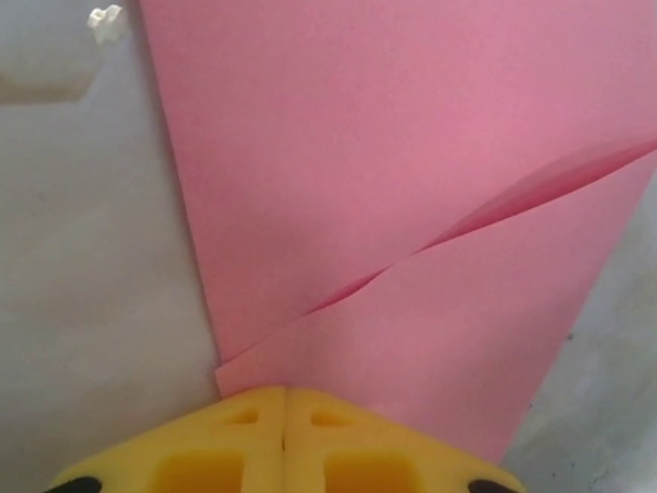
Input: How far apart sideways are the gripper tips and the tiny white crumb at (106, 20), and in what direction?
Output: left by 2.0 centimetres
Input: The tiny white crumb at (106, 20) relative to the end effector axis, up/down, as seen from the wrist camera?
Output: up by 6.1 centimetres
